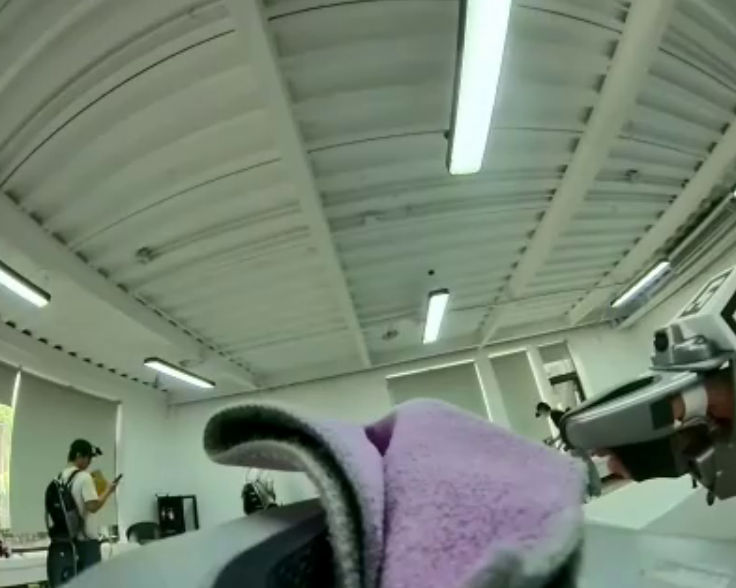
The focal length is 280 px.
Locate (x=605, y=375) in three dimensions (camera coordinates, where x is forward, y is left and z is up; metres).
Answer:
(3.900, -4.143, -1.244)

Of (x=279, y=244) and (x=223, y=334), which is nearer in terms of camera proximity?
(x=279, y=244)

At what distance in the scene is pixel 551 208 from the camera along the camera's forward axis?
221.3 cm

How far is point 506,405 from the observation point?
4.074 metres

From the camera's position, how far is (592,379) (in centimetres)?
393.1

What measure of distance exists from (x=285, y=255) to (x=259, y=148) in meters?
0.935

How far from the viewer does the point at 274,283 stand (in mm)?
2594

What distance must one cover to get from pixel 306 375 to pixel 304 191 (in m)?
3.398

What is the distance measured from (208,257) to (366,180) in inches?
53.10

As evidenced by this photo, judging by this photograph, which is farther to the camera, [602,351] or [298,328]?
[602,351]

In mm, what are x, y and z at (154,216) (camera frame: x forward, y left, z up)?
(1709, 1446, 585)

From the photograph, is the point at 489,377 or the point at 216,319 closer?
the point at 216,319

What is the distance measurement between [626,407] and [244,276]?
2626 mm

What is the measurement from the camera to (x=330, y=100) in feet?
4.654

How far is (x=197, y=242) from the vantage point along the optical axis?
6.557ft

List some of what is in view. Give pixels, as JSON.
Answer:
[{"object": "purple cloth", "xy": [471, 519]}]

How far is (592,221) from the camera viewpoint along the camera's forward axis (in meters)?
2.473

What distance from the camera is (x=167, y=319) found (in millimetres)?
2637
